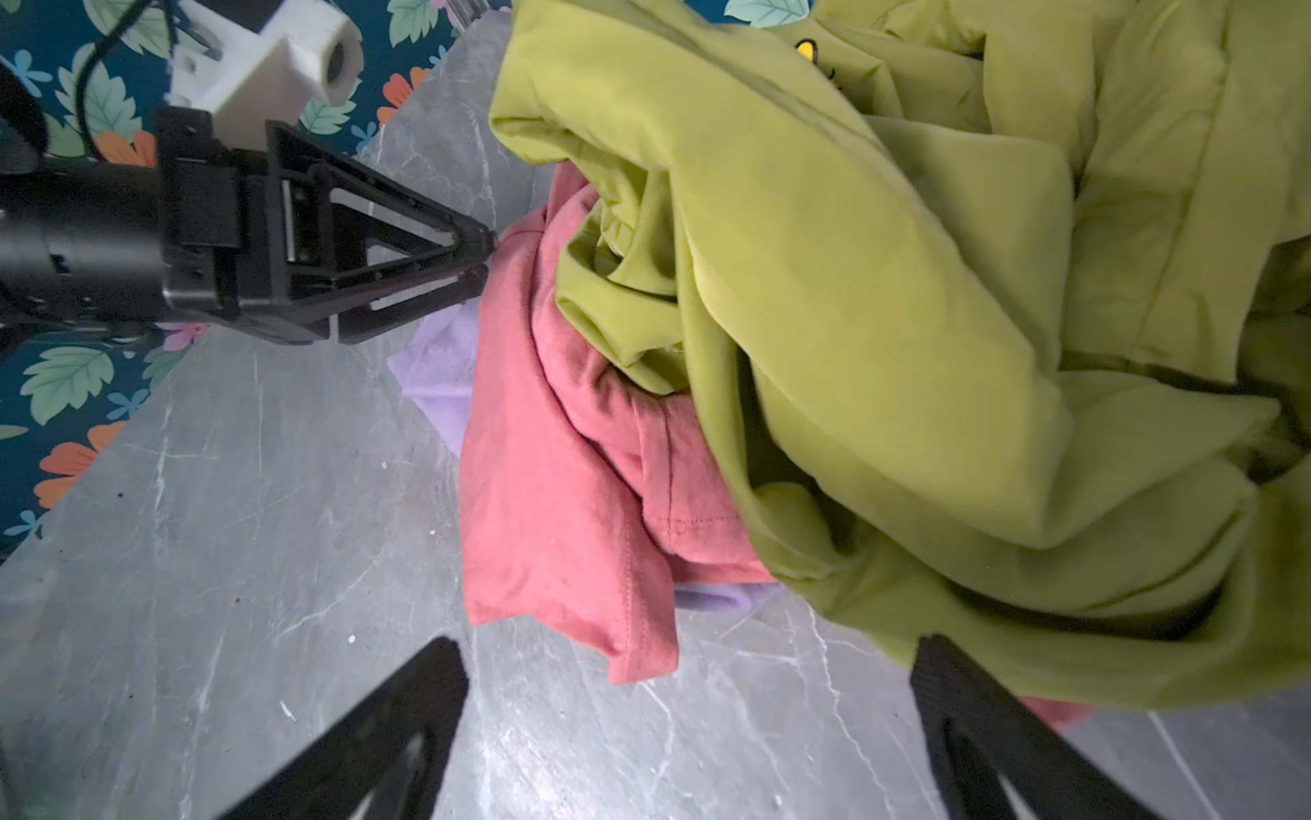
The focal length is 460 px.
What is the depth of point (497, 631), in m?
0.263
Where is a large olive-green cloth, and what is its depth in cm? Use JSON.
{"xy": [840, 254], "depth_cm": 9.9}
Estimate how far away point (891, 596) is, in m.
0.133
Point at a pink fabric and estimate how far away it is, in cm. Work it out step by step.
Position in the image: (598, 514)
Endpoints: (483, 295), (656, 676)
Size in pixels = √((656 − 483)² + (676 − 295)²) = 418 px
Physical size ≈ 17.7 cm
Depth = focal length × physical size ÷ size in pixels = 460 × 17.7 ÷ 418 = 19.5 cm
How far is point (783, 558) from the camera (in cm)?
13.2
